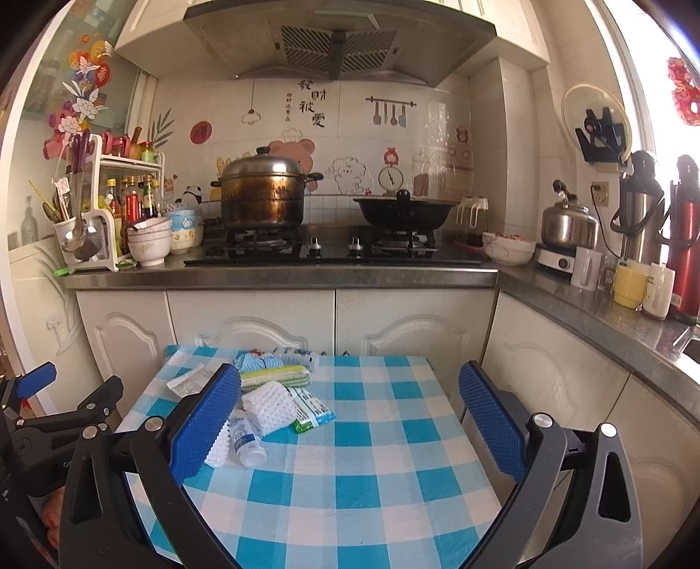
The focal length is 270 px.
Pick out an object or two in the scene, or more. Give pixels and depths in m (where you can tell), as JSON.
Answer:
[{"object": "green-edged plastic wrapper", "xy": [313, 409], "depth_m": 0.417}, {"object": "foam net", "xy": [269, 407]}]

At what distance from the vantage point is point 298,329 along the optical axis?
1.972 feet

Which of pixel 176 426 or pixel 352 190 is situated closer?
pixel 176 426

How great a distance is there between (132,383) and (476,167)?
1530 mm

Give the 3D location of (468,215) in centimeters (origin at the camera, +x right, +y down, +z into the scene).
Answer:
(42.2, -26.9, 89.0)

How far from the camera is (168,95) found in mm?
763

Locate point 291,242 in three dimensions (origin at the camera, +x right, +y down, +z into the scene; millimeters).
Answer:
(-178, -139, 769)

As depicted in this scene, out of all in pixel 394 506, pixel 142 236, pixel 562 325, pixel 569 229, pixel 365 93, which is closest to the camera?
pixel 394 506

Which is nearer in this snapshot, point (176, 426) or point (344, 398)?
point (176, 426)

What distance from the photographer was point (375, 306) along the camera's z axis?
60.3 centimetres

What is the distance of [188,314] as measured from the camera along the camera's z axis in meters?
0.56

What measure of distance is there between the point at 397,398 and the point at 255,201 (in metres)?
0.58

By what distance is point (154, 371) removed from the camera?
1.946 feet

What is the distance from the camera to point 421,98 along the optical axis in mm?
916

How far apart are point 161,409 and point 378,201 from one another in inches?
27.60

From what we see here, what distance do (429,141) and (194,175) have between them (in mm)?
998

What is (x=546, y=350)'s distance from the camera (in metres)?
0.44

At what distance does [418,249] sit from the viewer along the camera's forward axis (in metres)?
0.74
